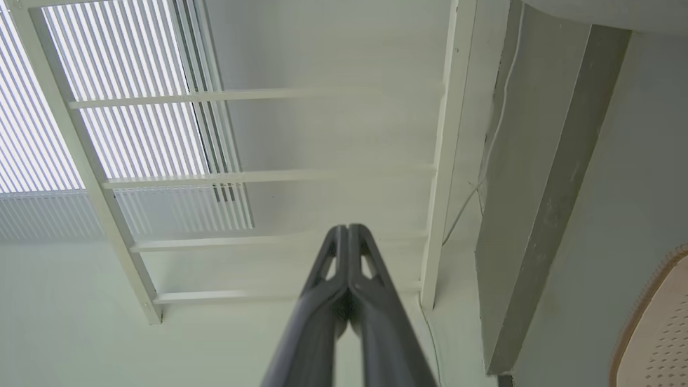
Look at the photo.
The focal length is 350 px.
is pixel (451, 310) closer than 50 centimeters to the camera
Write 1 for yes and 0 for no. 0
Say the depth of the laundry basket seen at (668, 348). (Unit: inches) approximately 16.0 inches
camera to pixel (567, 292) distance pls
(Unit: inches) approximately 29.1 inches
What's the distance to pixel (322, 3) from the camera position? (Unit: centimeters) approximately 86.9 centimeters
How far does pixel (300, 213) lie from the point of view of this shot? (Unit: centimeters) approximately 113.2 centimeters
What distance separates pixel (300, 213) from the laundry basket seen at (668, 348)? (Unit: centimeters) approximately 91.4 centimeters
